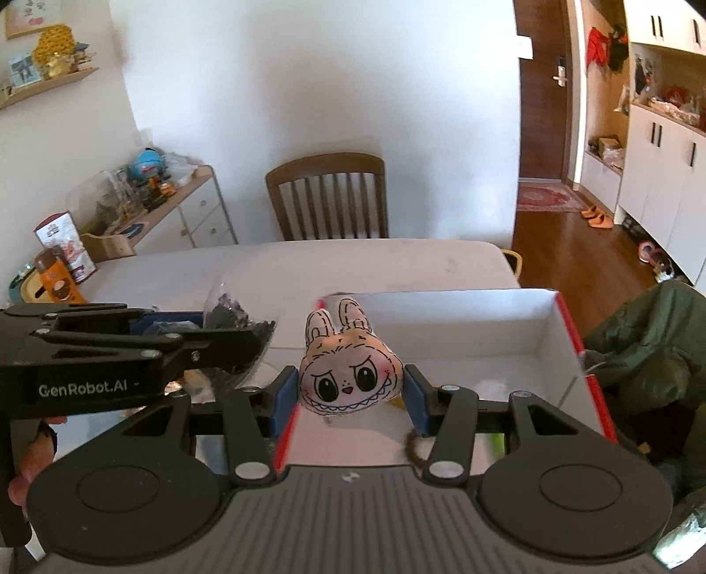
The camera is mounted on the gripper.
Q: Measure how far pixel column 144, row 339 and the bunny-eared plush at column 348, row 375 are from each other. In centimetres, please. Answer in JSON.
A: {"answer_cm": 8.5}
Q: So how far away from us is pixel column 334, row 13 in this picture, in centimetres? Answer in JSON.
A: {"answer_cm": 84.9}
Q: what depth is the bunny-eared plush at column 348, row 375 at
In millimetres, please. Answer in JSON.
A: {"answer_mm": 136}
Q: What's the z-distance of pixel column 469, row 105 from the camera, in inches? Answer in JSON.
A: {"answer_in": 40.1}
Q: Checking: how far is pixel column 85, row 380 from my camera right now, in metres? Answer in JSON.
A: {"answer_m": 0.074}
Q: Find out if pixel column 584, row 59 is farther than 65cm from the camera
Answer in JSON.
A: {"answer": true}
